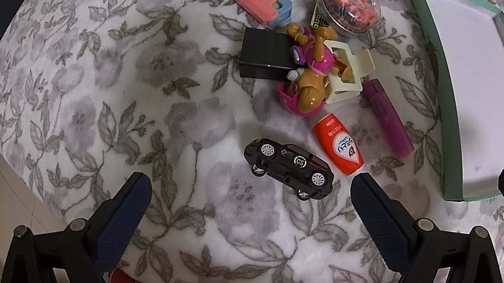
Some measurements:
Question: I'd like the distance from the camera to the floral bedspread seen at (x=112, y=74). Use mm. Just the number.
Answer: 239

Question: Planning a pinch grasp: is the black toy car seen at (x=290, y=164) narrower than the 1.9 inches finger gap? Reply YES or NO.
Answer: YES

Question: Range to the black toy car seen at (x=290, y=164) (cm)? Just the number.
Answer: 16.8

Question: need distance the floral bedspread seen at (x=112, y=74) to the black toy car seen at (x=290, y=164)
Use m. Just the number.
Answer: 0.216

